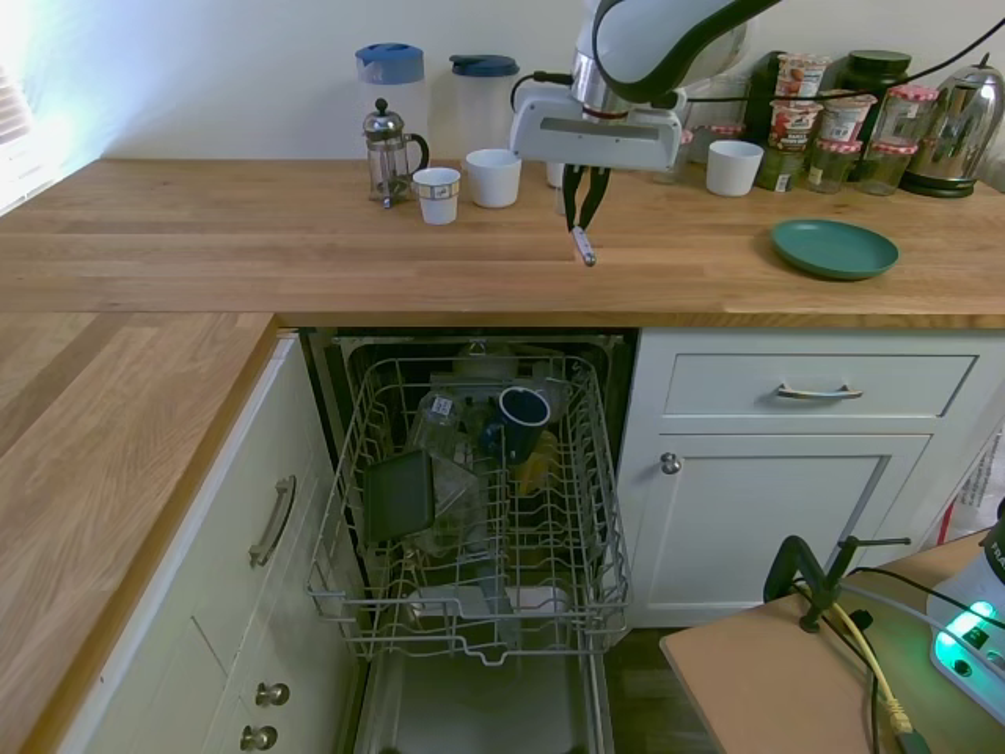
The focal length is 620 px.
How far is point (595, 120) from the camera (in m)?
0.703
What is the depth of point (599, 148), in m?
0.738
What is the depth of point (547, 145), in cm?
73.3
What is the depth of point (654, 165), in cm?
75.6
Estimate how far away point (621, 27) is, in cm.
52.3
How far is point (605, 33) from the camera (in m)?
0.535
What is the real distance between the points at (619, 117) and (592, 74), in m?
0.063
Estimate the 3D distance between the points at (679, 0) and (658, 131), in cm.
23.9
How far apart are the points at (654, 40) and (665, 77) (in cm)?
3.3
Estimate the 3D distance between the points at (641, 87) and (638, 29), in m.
0.047
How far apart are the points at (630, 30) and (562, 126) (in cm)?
20.4
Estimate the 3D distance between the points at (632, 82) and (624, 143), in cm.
19.4
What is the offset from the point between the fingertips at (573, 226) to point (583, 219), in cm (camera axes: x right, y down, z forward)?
1.0, -0.5, -2.0
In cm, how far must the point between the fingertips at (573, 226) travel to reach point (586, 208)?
3.8
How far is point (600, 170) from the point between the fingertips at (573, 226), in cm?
9.0
